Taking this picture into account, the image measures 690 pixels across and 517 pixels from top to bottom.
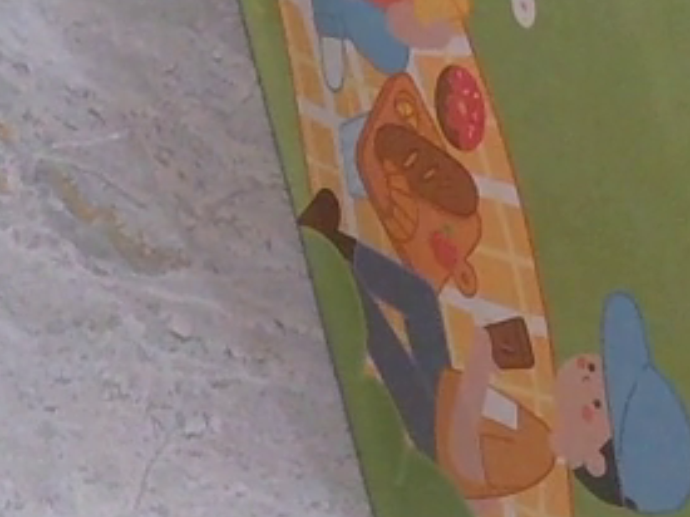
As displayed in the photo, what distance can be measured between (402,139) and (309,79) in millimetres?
37

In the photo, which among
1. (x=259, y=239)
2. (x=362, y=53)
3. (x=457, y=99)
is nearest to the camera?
(x=457, y=99)

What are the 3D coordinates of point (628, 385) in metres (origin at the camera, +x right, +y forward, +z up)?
(0.044, 0.150, -0.020)

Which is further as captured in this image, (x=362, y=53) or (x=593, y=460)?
(x=362, y=53)

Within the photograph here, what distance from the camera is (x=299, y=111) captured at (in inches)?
8.80

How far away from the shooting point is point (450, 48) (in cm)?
17.4

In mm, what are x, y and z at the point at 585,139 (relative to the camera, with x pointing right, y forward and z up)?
(37, 149, 18)

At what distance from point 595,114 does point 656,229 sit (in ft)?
0.07

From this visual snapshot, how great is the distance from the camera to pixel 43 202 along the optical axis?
0.21m

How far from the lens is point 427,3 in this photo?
17.7cm

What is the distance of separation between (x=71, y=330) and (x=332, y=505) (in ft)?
0.23

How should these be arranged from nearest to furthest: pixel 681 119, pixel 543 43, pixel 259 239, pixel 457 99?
1. pixel 681 119
2. pixel 543 43
3. pixel 457 99
4. pixel 259 239

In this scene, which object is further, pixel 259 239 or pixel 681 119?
pixel 259 239

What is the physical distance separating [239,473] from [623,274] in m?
0.10

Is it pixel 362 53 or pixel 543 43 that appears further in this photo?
pixel 362 53

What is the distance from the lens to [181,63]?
22.6cm

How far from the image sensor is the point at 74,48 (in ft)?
0.70

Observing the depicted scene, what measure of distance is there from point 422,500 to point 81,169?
0.10 meters

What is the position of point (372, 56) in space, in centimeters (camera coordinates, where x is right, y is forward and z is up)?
(0.6, 19.5, 3.9)

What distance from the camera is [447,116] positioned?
0.18m

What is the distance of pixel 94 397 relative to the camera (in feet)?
0.67

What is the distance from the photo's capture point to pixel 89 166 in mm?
212

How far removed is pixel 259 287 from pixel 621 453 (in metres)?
0.10
